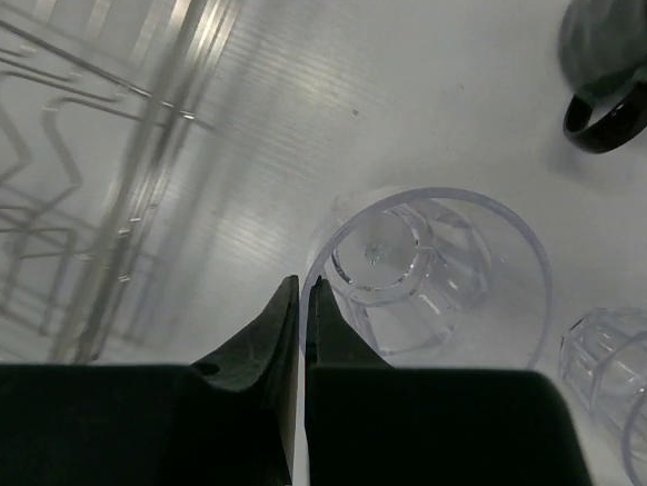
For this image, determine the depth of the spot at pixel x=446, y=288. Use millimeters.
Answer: 271 mm
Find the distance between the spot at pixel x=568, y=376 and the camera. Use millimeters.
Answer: 287 mm
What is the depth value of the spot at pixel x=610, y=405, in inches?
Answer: 11.3 in
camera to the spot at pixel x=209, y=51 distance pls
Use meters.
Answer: 0.268 m
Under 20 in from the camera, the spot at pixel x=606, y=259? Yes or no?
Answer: Yes
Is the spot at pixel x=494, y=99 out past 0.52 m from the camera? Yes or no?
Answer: No
